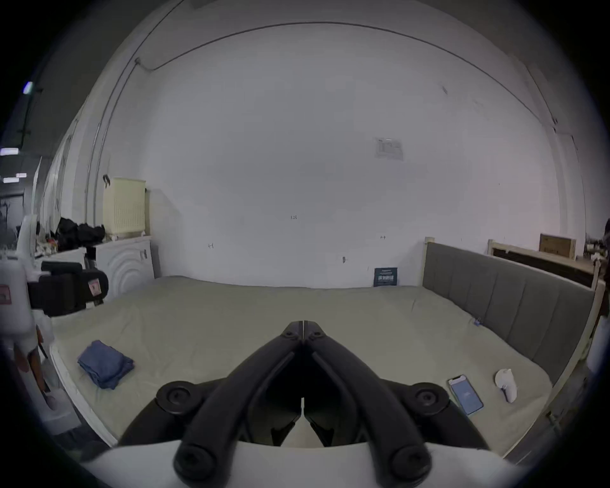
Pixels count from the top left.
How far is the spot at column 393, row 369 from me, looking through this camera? 0.420 m.
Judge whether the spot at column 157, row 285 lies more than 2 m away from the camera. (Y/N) N.
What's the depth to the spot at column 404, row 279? 1.190 m.
